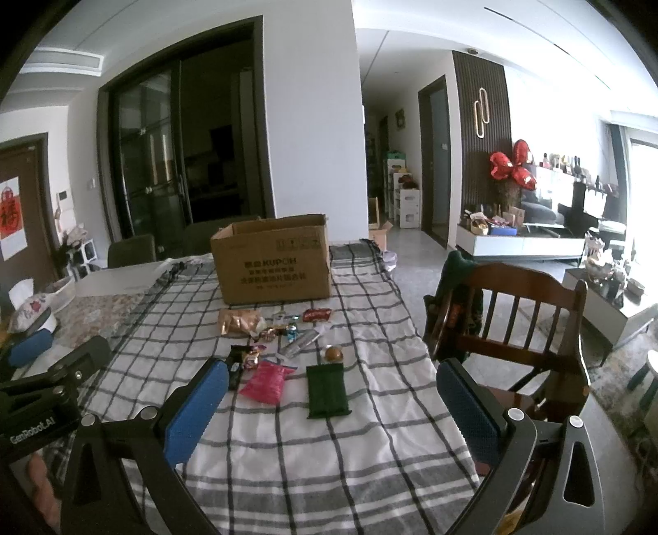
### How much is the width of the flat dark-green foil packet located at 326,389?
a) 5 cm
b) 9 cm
a

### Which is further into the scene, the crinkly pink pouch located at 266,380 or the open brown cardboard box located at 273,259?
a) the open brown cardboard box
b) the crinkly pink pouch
a

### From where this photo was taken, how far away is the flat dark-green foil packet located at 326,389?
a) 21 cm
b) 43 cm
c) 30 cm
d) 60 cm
c

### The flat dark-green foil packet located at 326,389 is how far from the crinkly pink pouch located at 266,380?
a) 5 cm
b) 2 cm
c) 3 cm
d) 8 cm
d

